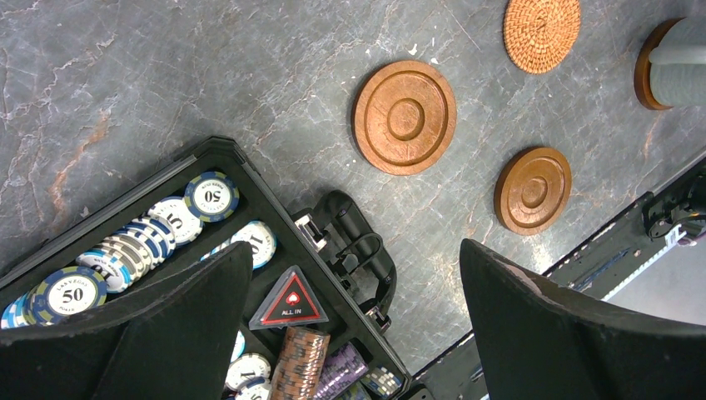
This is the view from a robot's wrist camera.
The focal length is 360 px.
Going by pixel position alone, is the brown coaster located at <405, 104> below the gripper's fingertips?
no

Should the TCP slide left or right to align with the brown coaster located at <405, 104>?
right

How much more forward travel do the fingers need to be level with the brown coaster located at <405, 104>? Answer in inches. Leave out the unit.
8.3

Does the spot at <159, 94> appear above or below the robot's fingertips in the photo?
above

